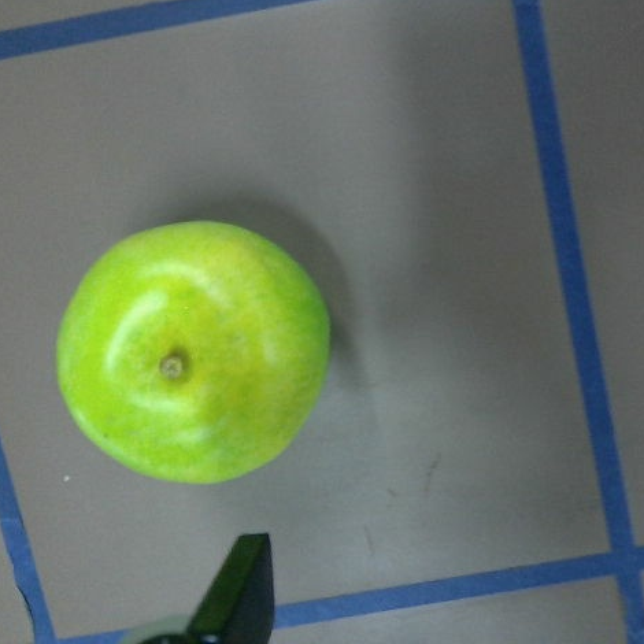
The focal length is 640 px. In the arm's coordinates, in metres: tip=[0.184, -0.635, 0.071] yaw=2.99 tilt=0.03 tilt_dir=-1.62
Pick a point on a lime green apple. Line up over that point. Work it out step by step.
Lime green apple: pixel (193, 352)
Spot straight below the gripper: (446, 449)
Error right in the picture: about -0.077 m
Error up in the picture: about 0.046 m
Picture right, in the arm's axes = (cos(yaw), sin(yaw)) = (cos(2.99), sin(2.99)) = (-0.989, 0.151)
Picture up, in the arm's axes = (-sin(yaw), cos(yaw)) = (-0.151, -0.989)
Move = error right * picture right + error up * picture up = -0.077 * (-0.989, 0.151) + 0.046 * (-0.151, -0.989) = (0.069, -0.057) m
New position = tip + move = (0.184, -0.635) + (0.069, -0.057) = (0.253, -0.692) m
Distance to move = sqrt(0.069^2 + (-0.057)^2) = 0.089 m
Lined up before the move (within 0.02 m)? 0.089 >= 0.02, so no
